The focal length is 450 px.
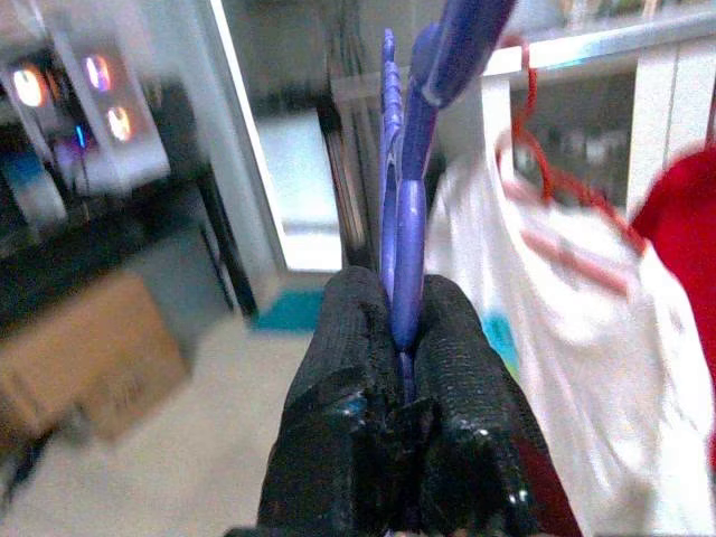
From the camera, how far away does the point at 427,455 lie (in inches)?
2.40

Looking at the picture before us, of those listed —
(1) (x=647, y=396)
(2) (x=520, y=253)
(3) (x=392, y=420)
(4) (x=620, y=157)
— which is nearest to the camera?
(3) (x=392, y=420)

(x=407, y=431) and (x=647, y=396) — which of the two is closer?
(x=407, y=431)

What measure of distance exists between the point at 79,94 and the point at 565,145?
1.25m

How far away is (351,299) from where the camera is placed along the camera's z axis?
7.7 centimetres

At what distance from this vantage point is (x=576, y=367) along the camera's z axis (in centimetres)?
40.9

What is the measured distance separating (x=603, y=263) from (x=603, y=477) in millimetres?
202

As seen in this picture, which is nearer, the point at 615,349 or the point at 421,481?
the point at 421,481

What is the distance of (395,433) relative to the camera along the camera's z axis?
0.06 meters

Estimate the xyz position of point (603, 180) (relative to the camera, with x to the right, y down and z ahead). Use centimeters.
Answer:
(58.4, -19.5, 107.0)

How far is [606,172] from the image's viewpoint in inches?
41.59

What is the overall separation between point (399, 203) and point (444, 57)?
26 millimetres

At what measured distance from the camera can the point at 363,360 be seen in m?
0.07

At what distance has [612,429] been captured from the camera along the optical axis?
0.38 m

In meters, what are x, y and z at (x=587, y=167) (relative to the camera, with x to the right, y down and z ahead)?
(0.545, -0.226, 1.067)

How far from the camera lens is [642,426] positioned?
35.1 cm

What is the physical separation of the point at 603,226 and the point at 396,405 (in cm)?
35.5

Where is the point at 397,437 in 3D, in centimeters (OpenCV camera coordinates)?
(0.5, 2.4, 6.1)

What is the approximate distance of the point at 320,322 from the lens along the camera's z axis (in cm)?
7.5

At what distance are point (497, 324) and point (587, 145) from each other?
27.93 inches

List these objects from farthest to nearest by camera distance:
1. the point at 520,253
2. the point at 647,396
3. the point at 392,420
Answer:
the point at 520,253 → the point at 647,396 → the point at 392,420

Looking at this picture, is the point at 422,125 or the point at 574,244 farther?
the point at 574,244

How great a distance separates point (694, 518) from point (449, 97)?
396mm
